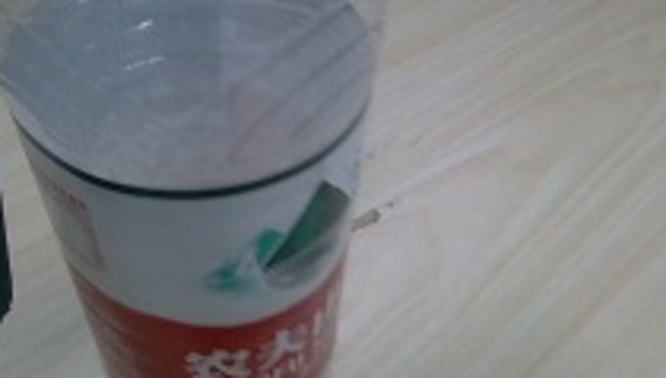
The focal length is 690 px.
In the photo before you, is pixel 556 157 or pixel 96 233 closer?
pixel 96 233

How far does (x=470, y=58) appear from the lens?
0.319 meters

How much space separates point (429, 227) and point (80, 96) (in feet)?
0.591

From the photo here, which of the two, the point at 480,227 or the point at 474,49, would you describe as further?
the point at 474,49

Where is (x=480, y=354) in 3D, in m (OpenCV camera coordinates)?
(0.045, 0.050, 0.223)

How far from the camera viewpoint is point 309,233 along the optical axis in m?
0.118

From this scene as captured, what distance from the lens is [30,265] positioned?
0.235 meters

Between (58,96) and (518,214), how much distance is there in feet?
0.657

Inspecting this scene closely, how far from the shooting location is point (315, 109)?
97 millimetres

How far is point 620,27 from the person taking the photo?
0.339 metres

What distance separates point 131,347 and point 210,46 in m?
0.080

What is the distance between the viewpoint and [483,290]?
238 mm

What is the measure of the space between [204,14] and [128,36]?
0.010 m

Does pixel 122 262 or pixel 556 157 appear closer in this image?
pixel 122 262

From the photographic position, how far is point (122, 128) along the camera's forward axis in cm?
9.1

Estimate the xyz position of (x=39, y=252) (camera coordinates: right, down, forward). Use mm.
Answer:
(-104, 22, 239)

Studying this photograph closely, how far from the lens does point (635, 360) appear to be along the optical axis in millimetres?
225
